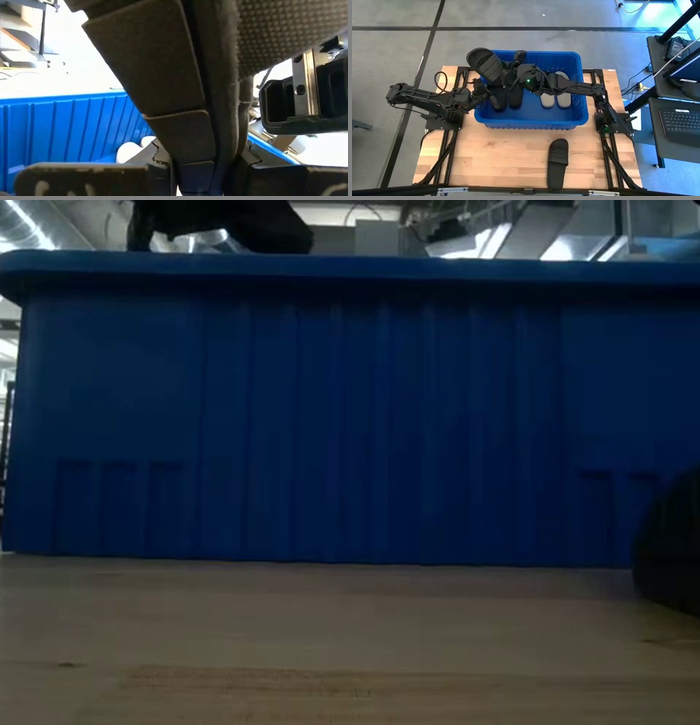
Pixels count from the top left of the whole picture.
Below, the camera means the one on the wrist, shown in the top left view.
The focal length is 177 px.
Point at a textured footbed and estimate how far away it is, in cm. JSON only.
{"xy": [287, 32], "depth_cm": 4.4}
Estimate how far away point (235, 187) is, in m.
0.062
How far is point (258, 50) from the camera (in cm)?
4.6
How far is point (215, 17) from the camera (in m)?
0.040
